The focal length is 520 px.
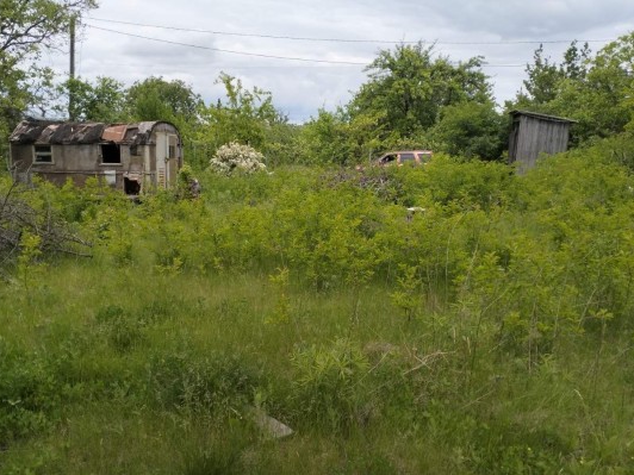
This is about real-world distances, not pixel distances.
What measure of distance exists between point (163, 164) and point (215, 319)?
12356 mm

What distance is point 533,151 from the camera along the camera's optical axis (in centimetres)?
1845

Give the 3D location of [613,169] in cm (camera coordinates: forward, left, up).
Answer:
(1002, -544, 125)

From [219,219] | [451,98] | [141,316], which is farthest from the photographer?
[451,98]

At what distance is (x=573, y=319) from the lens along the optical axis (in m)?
4.18

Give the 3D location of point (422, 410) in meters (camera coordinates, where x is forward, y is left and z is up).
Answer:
(3.51, -0.69, -1.14)

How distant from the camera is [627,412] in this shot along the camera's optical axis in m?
3.60

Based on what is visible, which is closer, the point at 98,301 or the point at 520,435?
the point at 520,435

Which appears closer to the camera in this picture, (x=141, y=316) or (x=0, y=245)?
(x=141, y=316)

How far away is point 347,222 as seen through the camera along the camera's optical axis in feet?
22.1

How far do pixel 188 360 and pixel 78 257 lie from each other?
437cm

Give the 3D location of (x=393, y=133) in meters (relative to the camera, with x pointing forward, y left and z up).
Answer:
(21.61, -3.11, 4.24)

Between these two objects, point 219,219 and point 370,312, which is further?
point 219,219

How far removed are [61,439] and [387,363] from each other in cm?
220

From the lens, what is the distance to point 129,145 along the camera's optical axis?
48.9ft

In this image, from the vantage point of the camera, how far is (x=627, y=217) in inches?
248

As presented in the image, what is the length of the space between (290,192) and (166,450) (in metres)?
4.87

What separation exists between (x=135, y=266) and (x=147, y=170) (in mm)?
9155

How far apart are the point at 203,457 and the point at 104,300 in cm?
304

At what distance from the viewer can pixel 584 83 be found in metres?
26.4

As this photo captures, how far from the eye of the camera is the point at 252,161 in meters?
21.0

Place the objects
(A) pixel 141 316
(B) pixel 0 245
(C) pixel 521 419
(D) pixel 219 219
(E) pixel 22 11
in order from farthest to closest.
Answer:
(E) pixel 22 11, (D) pixel 219 219, (B) pixel 0 245, (A) pixel 141 316, (C) pixel 521 419

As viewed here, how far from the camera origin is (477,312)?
4.20 metres
